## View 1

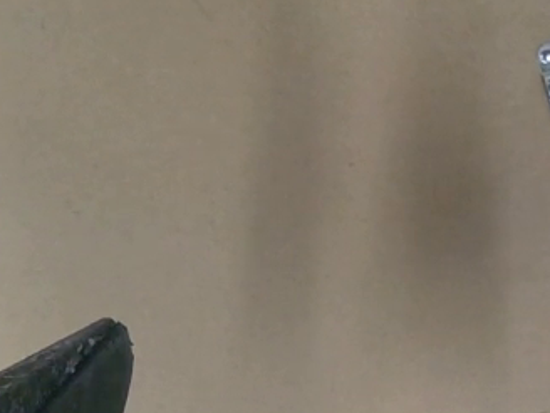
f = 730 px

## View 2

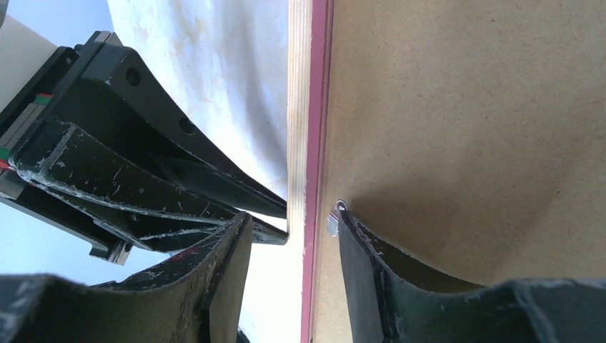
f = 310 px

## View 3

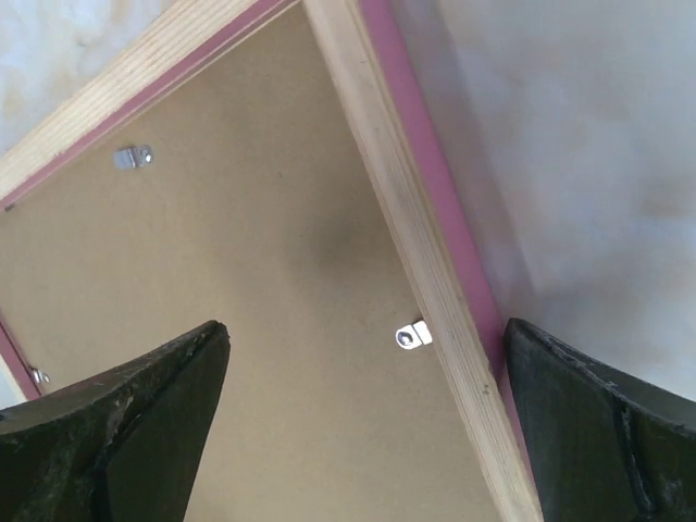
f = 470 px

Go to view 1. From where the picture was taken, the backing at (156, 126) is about 246 mm away.
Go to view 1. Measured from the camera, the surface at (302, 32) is 234 mm away.
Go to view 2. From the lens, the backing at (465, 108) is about 88 mm away.
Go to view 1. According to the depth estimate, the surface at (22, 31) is 252 mm from the camera.
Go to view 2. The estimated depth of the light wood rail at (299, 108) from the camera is 137 mm.
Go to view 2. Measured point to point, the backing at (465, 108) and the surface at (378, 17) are 41 mm apart.
